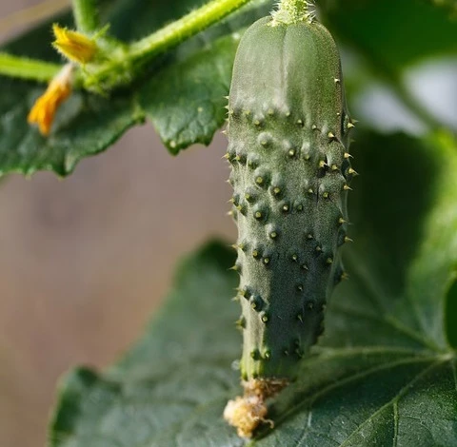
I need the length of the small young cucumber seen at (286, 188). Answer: It's about 77 mm long.
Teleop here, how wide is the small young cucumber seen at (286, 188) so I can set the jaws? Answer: Probably around 25 mm.
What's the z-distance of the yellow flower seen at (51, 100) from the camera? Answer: 301 mm or so.
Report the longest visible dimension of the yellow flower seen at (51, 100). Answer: About 18 mm.
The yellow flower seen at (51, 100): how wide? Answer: roughly 5 mm
